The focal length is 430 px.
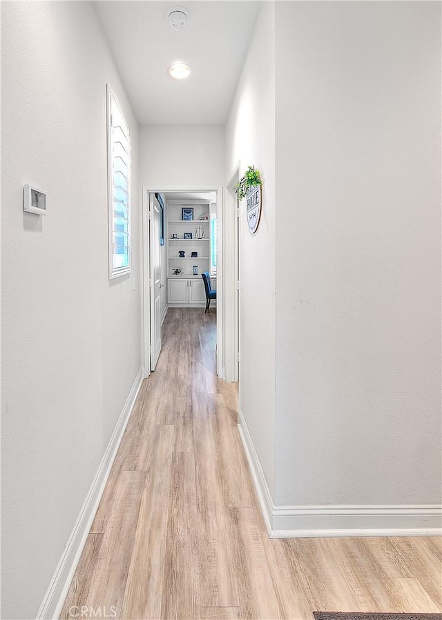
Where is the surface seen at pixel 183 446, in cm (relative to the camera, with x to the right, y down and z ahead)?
(-26, 95, 300)

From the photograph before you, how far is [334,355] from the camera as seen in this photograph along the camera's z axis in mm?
1979

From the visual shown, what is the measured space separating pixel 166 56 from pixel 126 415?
260 centimetres

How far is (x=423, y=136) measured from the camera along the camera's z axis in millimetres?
1932

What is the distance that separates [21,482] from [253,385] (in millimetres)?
1594

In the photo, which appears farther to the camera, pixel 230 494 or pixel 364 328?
pixel 230 494

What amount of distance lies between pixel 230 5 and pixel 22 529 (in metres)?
2.58

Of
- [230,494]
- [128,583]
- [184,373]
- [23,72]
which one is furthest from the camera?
[184,373]

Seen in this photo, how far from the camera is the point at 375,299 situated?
197 centimetres

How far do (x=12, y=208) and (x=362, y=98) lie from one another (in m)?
1.55

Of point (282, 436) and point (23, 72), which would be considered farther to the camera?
point (282, 436)

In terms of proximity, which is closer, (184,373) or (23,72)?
(23,72)

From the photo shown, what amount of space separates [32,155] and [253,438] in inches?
78.1

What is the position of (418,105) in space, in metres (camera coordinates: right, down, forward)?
(0.89, -0.92, 1.92)

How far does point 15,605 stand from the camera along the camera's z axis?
1201 millimetres

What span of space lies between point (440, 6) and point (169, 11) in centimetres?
135

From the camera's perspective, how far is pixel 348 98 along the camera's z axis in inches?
75.0

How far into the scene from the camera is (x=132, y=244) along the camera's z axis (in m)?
3.83

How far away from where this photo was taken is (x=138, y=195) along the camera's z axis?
4.32 metres

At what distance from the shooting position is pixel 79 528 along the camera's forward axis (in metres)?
1.88

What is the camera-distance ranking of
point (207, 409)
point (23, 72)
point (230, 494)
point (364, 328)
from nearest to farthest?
point (23, 72) → point (364, 328) → point (230, 494) → point (207, 409)

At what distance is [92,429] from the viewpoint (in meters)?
2.19

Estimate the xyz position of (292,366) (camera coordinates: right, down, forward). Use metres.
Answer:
(0.33, 0.26, 1.97)
